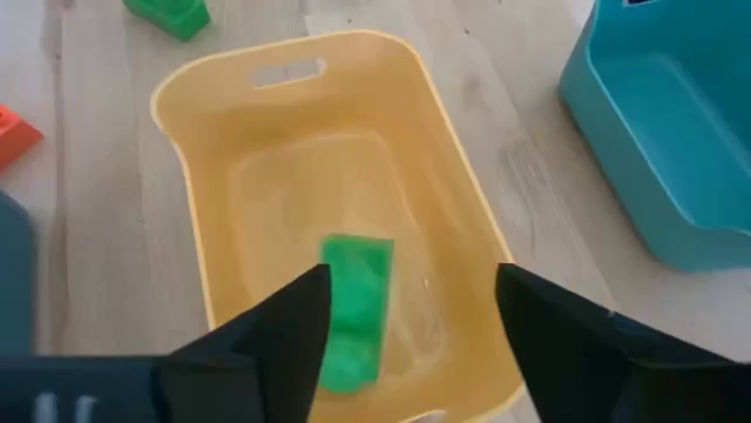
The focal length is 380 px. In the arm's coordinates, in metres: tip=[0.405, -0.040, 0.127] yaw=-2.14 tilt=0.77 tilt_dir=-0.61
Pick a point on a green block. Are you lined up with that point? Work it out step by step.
Green block: at (181, 17)
Spot straight below the gripper: (386, 329)
Offset right in the image ≈ -0.156 m
Offset up in the image ≈ 0.220 m
Image right, in the arm's axes = (cos(yaw), sin(yaw)) = (cos(-2.14), sin(-2.14)) = (-0.539, -0.842)
Image up, in the arm's axes = (-sin(yaw), cos(yaw)) = (0.842, -0.539)
Move = offset right × image right + offset up × image up = -0.156 × (-0.539, -0.842) + 0.220 × (0.842, -0.539) = (0.269, 0.013) m
Target = tip + move = (0.405, -0.040) + (0.269, 0.013) = (0.674, -0.027) m
Distance to move = √(0.269² + 0.013²) = 0.269 m
Lined up (within 0.02 m)? 0.269 ≥ 0.02, so no
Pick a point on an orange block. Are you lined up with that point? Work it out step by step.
Orange block: at (19, 134)
Spot straight below the gripper: (386, 329)
Offset right in the image ≈ -0.242 m
Offset up in the image ≈ 0.117 m
Image right, in the arm's axes = (cos(yaw), sin(yaw)) = (cos(-2.14), sin(-2.14)) = (-0.539, -0.842)
Image up, in the arm's axes = (-sin(yaw), cos(yaw)) = (0.842, -0.539)
Move = offset right × image right + offset up × image up = -0.242 × (-0.539, -0.842) + 0.117 × (0.842, -0.539) = (0.229, 0.141) m
Target = tip + move = (0.405, -0.040) + (0.229, 0.141) = (0.634, 0.101) m
Distance to move = √(0.229² + 0.141²) = 0.269 m
Lined up (within 0.02 m)? 0.269 ≥ 0.02, so no
